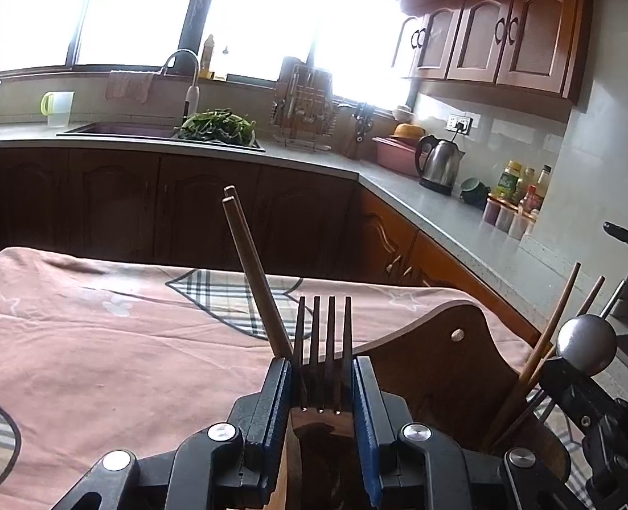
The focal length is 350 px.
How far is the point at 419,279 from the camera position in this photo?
0.875 meters

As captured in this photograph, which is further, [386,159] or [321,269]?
[386,159]

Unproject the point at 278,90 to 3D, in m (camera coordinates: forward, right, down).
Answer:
(1.438, -0.156, -0.731)

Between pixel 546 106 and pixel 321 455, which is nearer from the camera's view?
pixel 321 455

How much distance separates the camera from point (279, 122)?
58.24 inches

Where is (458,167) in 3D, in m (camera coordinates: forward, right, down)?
(1.509, 0.670, -0.418)

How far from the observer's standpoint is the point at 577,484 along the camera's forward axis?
0.229m

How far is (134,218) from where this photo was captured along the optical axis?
1144mm

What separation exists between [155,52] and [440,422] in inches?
79.10

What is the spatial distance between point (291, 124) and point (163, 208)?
0.691 metres

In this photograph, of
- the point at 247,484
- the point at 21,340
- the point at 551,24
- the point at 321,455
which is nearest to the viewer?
the point at 247,484

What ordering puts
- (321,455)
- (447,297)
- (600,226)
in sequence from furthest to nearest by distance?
(600,226), (447,297), (321,455)

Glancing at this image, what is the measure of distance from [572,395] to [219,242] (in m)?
1.251

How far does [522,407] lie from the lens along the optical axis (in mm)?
161

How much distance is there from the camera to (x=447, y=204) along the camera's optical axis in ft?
3.886

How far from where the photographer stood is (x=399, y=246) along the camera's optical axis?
980 mm

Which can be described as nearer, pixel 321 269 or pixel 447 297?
pixel 447 297

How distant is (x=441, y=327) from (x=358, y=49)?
2.033 m

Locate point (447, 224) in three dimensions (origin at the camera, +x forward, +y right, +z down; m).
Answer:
(0.878, 0.349, -0.083)

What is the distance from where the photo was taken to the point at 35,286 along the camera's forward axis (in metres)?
0.336

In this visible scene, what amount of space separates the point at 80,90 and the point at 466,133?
188.5 centimetres

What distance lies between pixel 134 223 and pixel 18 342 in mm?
987

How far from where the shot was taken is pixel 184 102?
4.806ft
